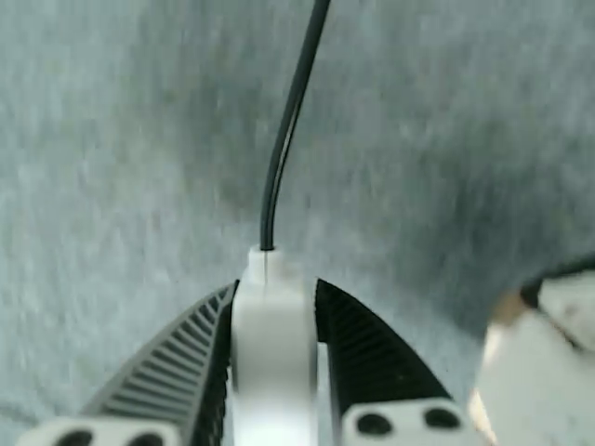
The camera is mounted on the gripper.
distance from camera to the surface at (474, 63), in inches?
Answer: Approximately 6.5 in
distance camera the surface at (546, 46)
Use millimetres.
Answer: Approximately 159 mm
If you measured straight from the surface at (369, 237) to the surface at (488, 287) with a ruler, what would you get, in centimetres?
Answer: Approximately 6.2 cm
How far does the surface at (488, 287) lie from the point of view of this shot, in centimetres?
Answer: Approximately 20.0 cm
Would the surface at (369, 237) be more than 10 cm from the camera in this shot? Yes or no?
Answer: Yes
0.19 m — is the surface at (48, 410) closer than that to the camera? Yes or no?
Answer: No
